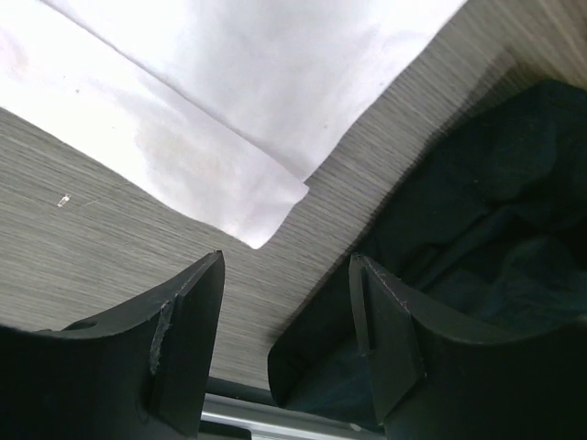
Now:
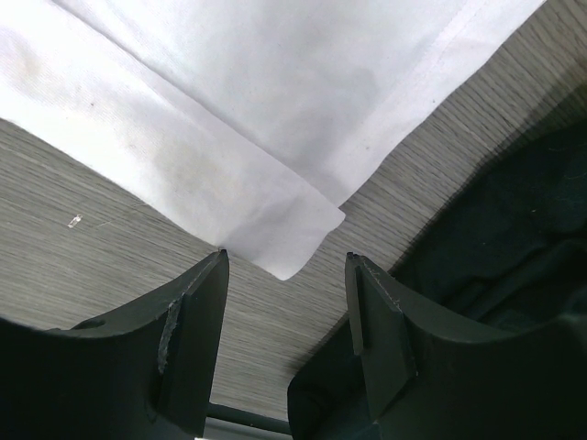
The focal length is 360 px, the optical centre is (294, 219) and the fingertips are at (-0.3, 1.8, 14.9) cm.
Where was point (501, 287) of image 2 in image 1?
[452, 250]
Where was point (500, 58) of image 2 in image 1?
[438, 45]
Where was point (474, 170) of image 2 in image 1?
[424, 147]
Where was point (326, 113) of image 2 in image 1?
[287, 96]
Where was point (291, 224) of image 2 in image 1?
[260, 198]
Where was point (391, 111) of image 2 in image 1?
[344, 93]
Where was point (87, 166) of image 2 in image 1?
[74, 147]
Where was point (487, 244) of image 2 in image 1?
[438, 213]
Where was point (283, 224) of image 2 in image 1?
[253, 198]
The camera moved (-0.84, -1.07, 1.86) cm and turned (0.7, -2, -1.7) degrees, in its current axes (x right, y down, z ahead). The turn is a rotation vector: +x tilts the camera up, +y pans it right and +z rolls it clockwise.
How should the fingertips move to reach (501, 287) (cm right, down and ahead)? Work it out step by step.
Same point in image 1: (452, 250)
Lens distortion: small
With the camera's turn undone = (452, 250) rotated by (-0.7, 2, 1.7) degrees = (466, 260)
Disparity in x = 466 − 501 = -35 px
Pixels from centre = 466 − 294 = 172 px
Depth = (focal length × move right − pixels from centre × move ahead) ÷ disparity = (360 × (-0.84) − 172 × 1.86) ÷ (-35) = (-302.4 − 319.92) ÷ (-35) = -622.32 ÷ (-35) = 17.8 cm
Right of the camera = (x − centre x) × depth ÷ focal length = (501 − 294) × 17.8 ÷ 360 = 10.2 cm
Down from the camera = (y − centre y) × depth ÷ focal length = (287 − 219) × 17.8 ÷ 360 = 3.4 cm
Offset = (right, down, depth) − fingertips = (10.2, 3.4, 17.8) − (-0.3, 1.8, 14.9) = (10.5, 1.6, 2.9) cm
Between the fingers? no
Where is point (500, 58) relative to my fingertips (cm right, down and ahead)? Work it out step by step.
Same point in image 1: (438, 45)
Lens distortion: small
With the camera's turn undone = (438, 45) rotated by (-0.7, 2, 1.7) degrees = (457, 52)
Disparity in x = 457 − 500 = -43 px
Pixels from centre = 457 − 294 = 163 px
Depth = (focal length × move right − pixels from centre × move ahead) ÷ disparity = (360 × (-0.84) − 163 × 1.86) ÷ (-43) = (-302.4 − 303.18) ÷ (-43) = -605.58 ÷ (-43) = 14.1 cm
Right of the camera ≈ 8.2 cm
Down from the camera ≈ -6.4 cm
Offset = (right, down, depth) − fingertips = (8.2, -6.4, 14.1) − (-0.3, 1.8, 14.9) = (8.5, -8.2, -0.8) cm
Between the fingers? no
